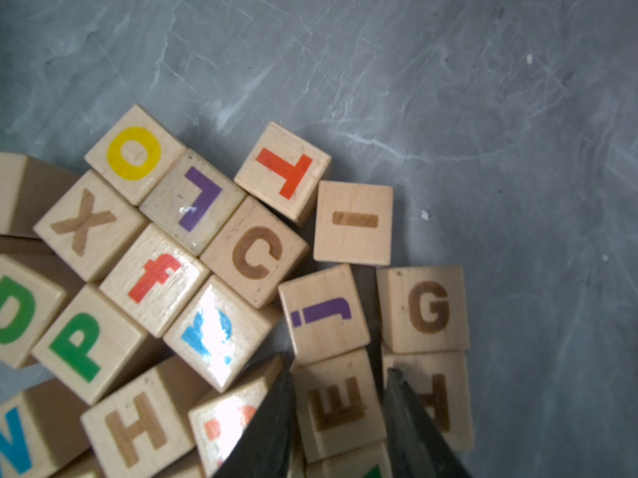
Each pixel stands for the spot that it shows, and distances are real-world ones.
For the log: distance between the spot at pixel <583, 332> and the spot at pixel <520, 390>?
41 millimeters
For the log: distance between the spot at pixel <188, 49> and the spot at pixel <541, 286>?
211 millimeters
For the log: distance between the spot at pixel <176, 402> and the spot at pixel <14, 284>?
70 millimeters
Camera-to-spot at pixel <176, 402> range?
97 millimeters
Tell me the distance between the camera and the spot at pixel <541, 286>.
127 millimeters
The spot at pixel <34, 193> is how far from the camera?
113 millimeters
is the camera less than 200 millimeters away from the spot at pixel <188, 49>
yes
